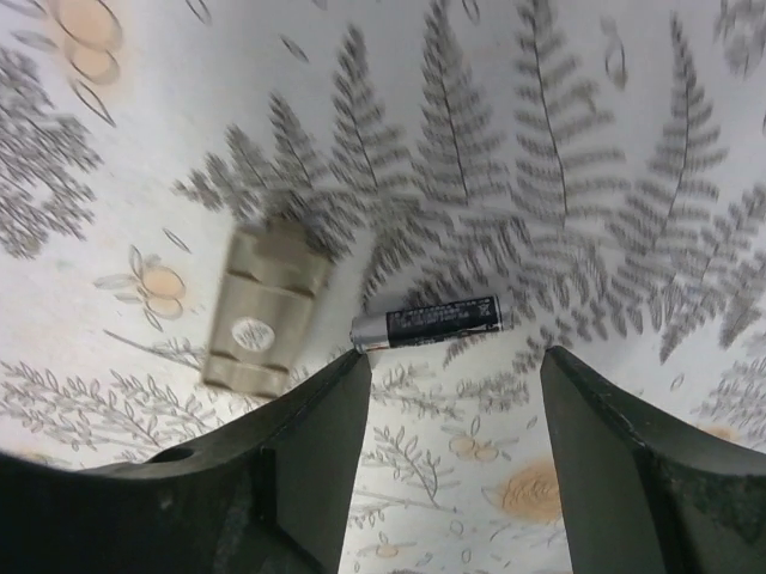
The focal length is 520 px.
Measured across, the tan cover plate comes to 1.0 inches.
